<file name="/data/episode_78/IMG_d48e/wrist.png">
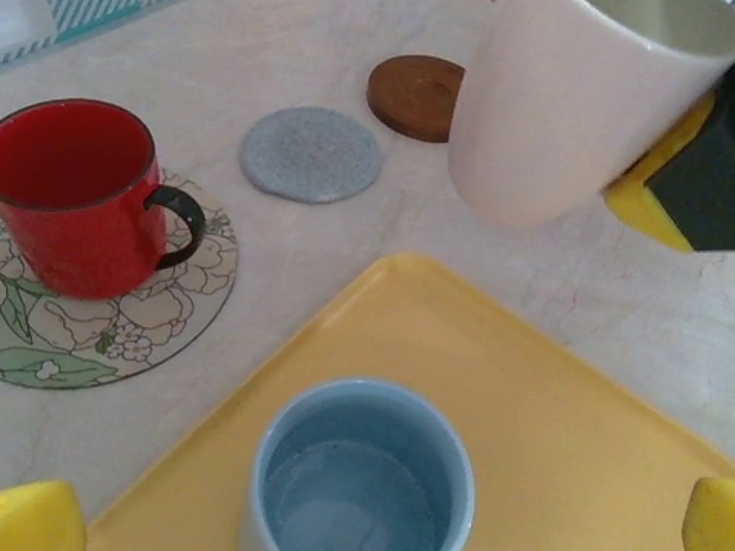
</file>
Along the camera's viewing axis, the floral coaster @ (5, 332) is three hundred forty-nine millimetres out.
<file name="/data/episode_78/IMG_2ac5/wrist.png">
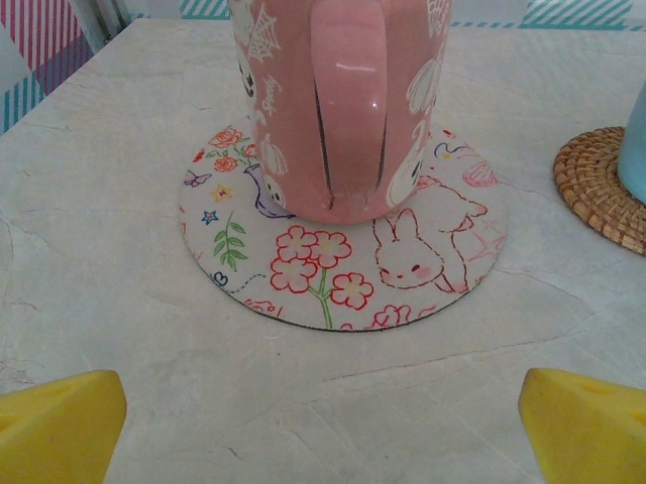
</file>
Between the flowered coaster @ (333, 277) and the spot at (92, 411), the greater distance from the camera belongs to the flowered coaster @ (333, 277).
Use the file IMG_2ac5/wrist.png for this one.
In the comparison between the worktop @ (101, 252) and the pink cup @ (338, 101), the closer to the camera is the pink cup.
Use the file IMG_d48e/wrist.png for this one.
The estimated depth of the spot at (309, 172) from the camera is four hundred fifty-seven millimetres.
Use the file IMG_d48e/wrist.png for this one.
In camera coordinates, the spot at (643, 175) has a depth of two hundred sixteen millimetres.
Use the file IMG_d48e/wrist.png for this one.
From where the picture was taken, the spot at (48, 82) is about four hundred ninety millimetres away.
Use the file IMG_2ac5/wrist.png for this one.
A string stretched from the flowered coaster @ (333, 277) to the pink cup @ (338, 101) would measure ninety-six millimetres.
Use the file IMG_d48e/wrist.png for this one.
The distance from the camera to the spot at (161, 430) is three hundred twenty-eight millimetres.
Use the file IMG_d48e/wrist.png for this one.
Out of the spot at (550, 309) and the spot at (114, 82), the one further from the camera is the spot at (114, 82).
